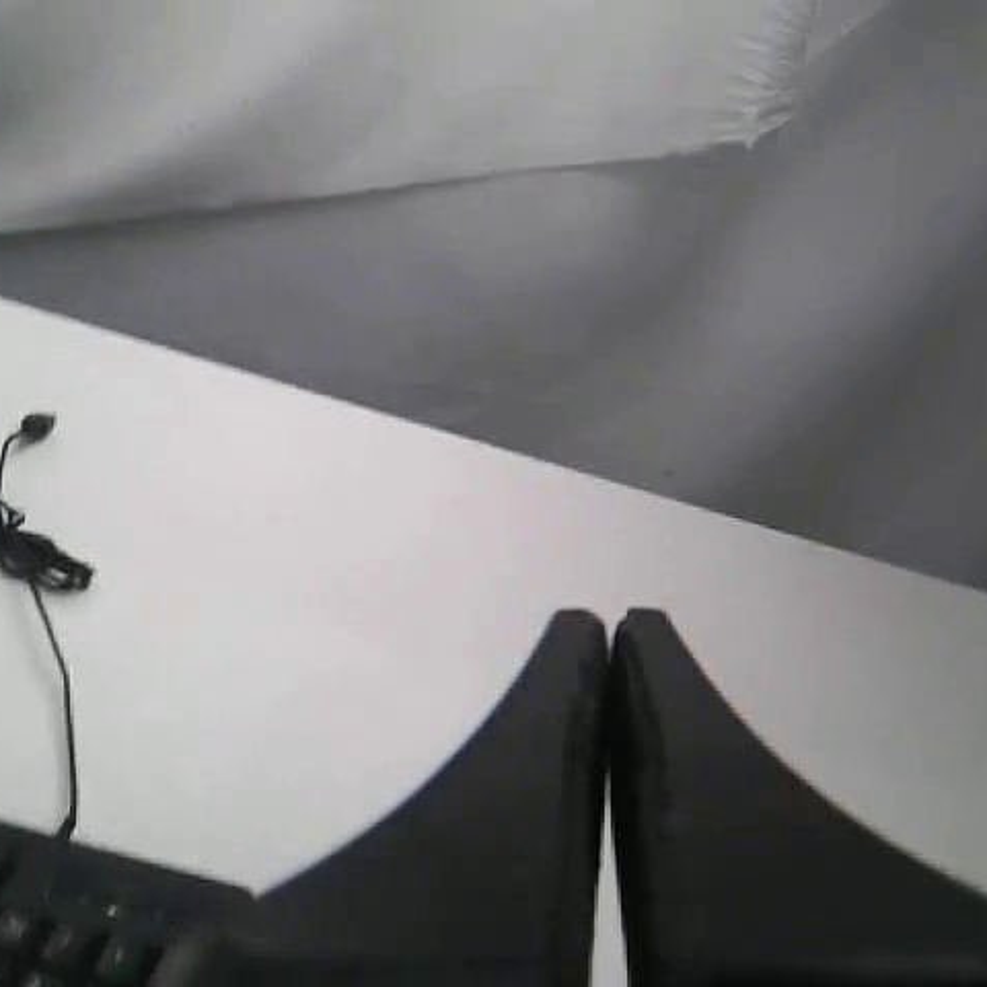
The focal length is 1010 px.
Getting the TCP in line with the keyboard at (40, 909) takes 20 cm left and 21 cm down.
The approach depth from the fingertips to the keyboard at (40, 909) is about 19 cm.
